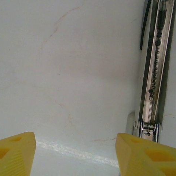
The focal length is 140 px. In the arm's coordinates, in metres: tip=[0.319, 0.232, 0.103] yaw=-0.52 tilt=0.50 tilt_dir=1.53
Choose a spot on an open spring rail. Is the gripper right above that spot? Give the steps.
Open spring rail: pixel (153, 73)
Spot straight below the gripper: (92, 113)
Gap right in the image ≈ 0.061 m
Gap up in the image ≈ 0.046 m
Image right, in the arm's axes = (cos(yaw), sin(yaw)) = (cos(-0.52), sin(-0.52)) = (0.868, -0.497)
Image up, in the arm's axes = (-sin(yaw), cos(yaw)) = (0.497, 0.868)
Move = gap right * image right + gap up * image up = 0.061 * (0.868, -0.497) + 0.046 * (0.497, 0.868) = (0.076, 0.010) m
Target = tip + move = (0.319, 0.232) + (0.076, 0.010) = (0.395, 0.242) m
Distance to move = sqrt(0.076^2 + 0.010^2) = 0.077 m
Lined up (within 0.02 m)? 0.077 >= 0.02, so no
